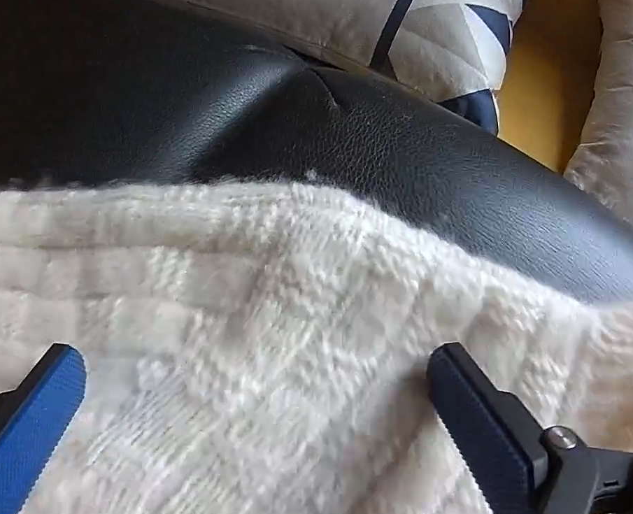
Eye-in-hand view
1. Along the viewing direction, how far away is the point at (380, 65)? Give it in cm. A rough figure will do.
Roughly 37 cm
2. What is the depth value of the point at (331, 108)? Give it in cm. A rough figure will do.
Roughly 17 cm
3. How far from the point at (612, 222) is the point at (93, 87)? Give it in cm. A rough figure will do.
Roughly 25 cm
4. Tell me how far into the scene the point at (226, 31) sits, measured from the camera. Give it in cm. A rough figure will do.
Roughly 20 cm
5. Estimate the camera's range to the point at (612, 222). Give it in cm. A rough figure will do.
Roughly 16 cm
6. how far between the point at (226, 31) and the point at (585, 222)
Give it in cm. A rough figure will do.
Roughly 19 cm
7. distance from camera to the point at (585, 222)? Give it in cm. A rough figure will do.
Roughly 15 cm
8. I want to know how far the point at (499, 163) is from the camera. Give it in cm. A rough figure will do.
Roughly 16 cm
